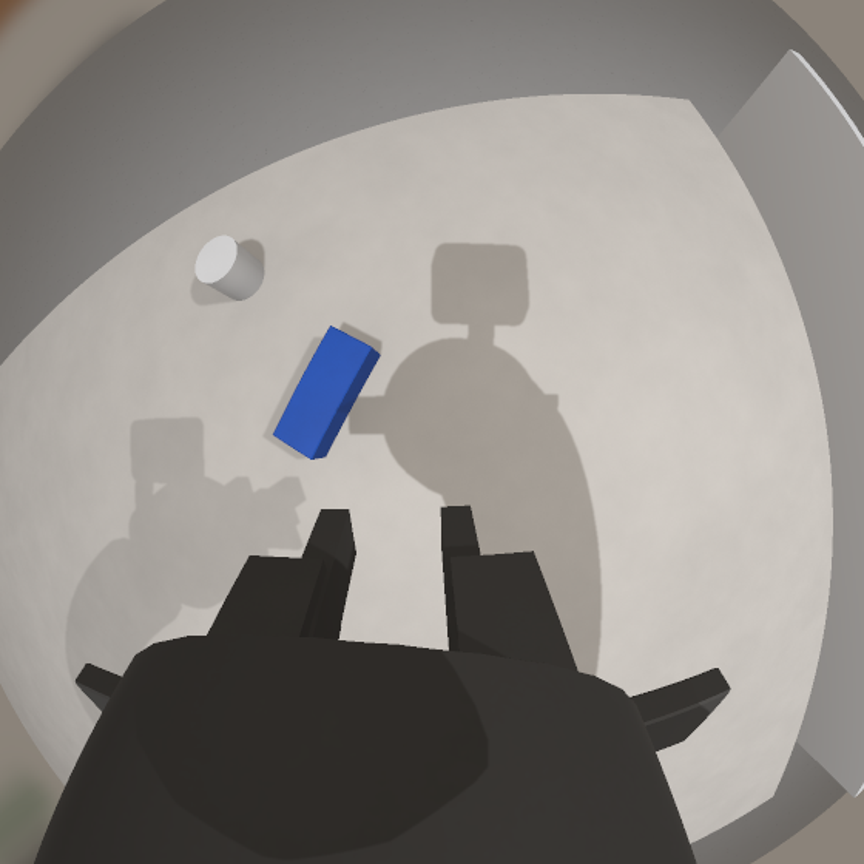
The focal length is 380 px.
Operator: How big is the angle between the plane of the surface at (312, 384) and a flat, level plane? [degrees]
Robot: 0
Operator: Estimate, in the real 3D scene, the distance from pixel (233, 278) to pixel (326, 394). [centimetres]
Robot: 10.7
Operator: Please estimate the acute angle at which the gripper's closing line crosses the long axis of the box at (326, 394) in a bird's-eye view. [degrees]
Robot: 59
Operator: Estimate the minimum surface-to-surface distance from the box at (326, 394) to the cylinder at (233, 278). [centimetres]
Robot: 8.1
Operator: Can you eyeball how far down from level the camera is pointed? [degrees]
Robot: 86
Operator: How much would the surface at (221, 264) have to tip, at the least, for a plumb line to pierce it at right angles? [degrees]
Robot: 1
